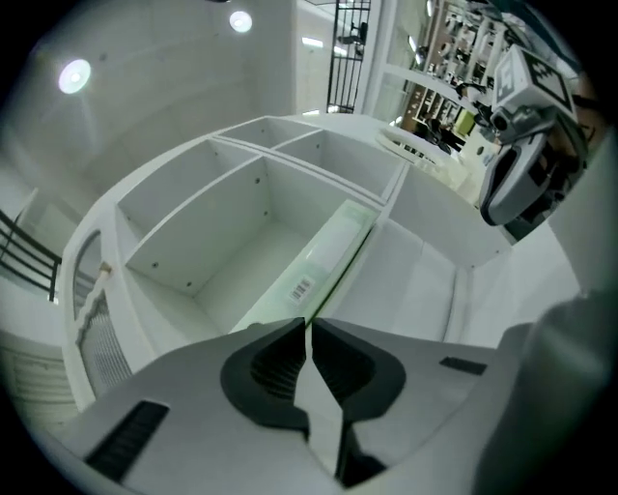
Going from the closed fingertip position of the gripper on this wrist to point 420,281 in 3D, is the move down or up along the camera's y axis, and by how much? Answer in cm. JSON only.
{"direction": "down", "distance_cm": 7.6}

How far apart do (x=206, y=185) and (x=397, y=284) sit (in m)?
0.811

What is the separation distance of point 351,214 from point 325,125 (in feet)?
4.726

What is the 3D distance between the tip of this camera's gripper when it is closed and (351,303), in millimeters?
333

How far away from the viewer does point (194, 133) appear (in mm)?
2546

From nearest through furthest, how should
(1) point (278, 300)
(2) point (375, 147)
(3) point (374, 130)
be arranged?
(1) point (278, 300) < (2) point (375, 147) < (3) point (374, 130)

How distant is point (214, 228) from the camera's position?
323 mm

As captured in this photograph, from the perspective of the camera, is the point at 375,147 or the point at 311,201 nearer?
the point at 311,201

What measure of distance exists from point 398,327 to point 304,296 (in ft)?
1.316

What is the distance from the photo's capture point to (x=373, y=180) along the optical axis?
1.589ft

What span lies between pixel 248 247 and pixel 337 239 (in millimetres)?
350

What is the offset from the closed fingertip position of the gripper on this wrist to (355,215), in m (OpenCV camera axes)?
(0.064, -0.101, 0.103)

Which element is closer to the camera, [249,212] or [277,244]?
[249,212]

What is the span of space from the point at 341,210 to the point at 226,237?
31.8 cm

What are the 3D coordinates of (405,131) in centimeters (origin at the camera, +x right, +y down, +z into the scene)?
(126.9, -151.4, 140.7)

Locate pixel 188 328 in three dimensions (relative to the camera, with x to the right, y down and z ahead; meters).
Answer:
(-0.231, 0.159, 0.213)

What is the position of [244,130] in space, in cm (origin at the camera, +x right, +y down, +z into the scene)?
(-26.4, -48.3, 48.3)

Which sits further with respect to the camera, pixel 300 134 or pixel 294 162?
pixel 300 134

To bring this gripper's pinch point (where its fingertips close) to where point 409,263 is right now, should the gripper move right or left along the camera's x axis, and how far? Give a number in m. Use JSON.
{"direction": "right", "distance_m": 0.372}

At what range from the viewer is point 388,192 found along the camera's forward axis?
0.276 metres

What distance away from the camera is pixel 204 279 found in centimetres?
37.1

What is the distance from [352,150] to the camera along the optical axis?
449 millimetres

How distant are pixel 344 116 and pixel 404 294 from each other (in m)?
2.022

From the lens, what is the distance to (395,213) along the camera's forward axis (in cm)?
53.8

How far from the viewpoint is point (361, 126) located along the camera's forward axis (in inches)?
48.62

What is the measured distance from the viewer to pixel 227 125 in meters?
3.057

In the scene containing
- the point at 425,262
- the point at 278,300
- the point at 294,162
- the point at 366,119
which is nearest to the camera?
the point at 278,300
